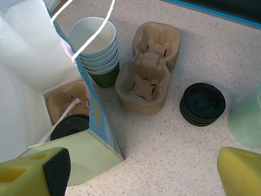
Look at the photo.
Input: Do you know how far the fingertips are from the paper bag near x=14, y=66?
(a) 46.7cm (b) 32.7cm
Output: (b) 32.7cm
Input: State the distance between the gripper fingertips and the pulp carrier near x=63, y=99.
(a) 64.2cm (b) 102.9cm (c) 40.1cm (d) 164.8cm
Output: (c) 40.1cm
